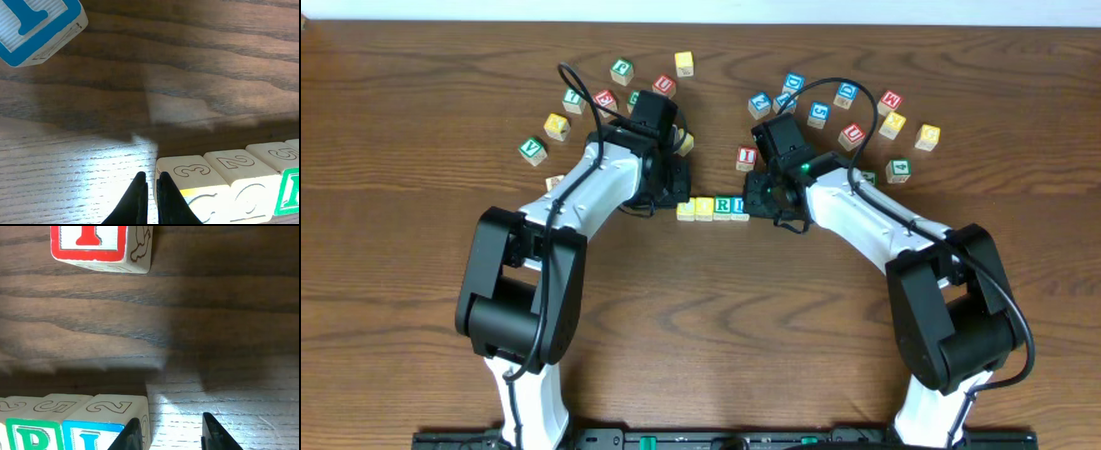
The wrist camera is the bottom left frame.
[request] From the wrist cam's point of view, where is the red-lettered cube at <99, 243> relative to the gripper's aim, horizontally and vertically? Report lengths in inches. Digits only. Positive means left and down.
[reply] (1, -3)
